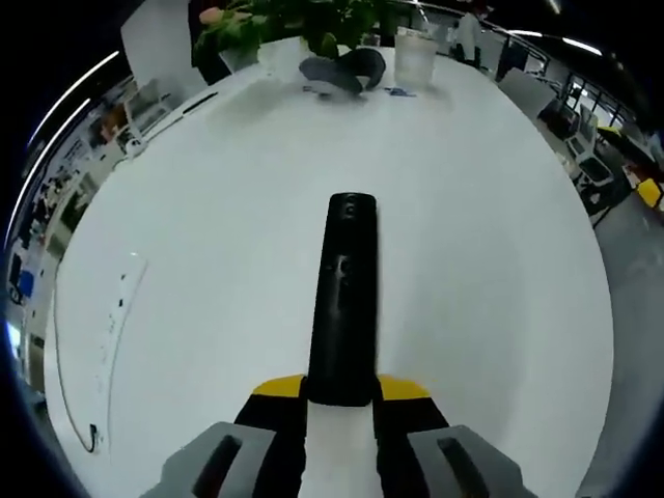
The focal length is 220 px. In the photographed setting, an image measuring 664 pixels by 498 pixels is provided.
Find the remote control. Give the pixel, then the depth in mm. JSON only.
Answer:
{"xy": [346, 296], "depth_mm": 138}

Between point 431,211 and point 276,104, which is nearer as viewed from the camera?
point 431,211

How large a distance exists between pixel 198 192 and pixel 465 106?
19.74 inches

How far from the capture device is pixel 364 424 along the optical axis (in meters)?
0.117

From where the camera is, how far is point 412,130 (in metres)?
0.249

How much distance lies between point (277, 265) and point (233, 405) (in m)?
0.115

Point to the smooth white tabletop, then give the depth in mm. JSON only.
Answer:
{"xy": [488, 270], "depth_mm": 160}

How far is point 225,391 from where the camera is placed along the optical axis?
12.6cm

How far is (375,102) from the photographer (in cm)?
29.2

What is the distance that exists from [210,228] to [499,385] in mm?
293

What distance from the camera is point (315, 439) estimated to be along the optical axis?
113 mm

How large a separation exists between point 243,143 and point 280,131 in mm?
56

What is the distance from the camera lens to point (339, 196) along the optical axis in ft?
0.572

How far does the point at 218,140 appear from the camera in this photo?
10.47 inches

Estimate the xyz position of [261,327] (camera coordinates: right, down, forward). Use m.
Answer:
(-0.059, 0.044, 0.148)

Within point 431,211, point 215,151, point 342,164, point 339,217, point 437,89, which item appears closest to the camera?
point 339,217

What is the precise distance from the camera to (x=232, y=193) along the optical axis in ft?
0.679

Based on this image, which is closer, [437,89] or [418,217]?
[418,217]

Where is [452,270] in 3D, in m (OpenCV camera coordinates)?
(0.088, 0.003, 0.161)
